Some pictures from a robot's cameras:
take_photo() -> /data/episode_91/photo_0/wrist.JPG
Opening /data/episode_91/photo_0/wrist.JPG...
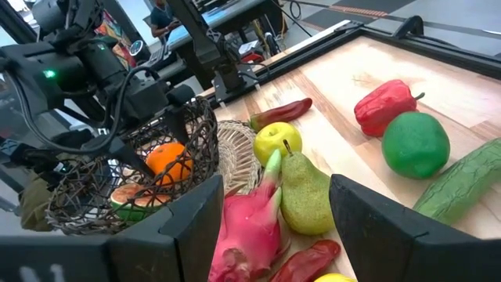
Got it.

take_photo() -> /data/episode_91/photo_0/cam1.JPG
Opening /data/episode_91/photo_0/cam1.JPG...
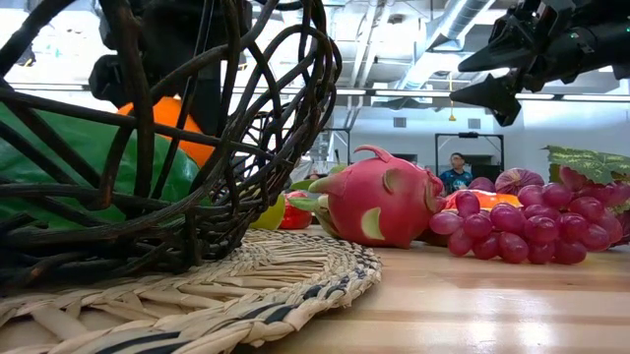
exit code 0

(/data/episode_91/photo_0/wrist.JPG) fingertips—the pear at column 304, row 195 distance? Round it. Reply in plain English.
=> 7 in from the fingertips.
